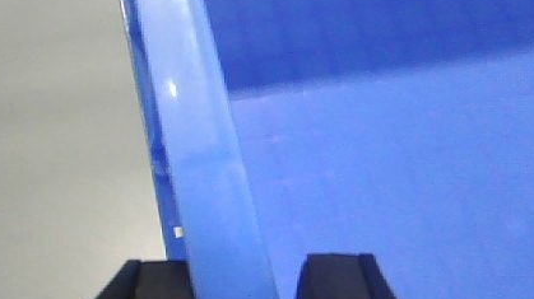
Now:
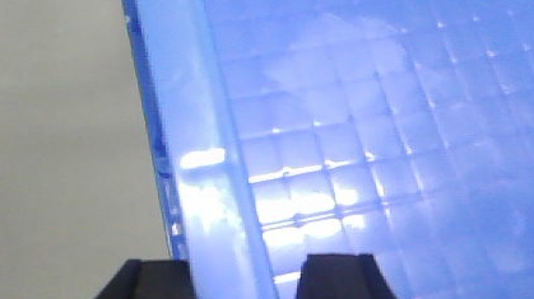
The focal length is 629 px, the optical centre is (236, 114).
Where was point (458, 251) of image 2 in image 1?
[460, 253]
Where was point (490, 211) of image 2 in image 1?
[491, 213]
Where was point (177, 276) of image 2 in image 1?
on the gripper
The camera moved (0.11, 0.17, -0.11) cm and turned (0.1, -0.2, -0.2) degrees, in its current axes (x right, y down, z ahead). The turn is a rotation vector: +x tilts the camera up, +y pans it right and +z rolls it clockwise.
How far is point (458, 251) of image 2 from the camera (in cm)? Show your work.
Match in image 1: (460, 253)
Lens distortion: small
Without the rotation = (460, 253) rotated by (-0.1, 0.2, 0.2) degrees = (462, 255)
Parallax in x = 462 - 458 = 4 px, too small to triangulate
Depth by eye ≈ 27.5 cm
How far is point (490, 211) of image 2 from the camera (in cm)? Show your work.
Match in image 1: (491, 213)
Lens distortion: small
Without the rotation = (491, 213) rotated by (-0.1, 0.2, 0.2) degrees = (493, 215)
Parallax in y = 215 - 211 = 4 px, too small to triangulate
Depth by eye ≈ 28.7 cm
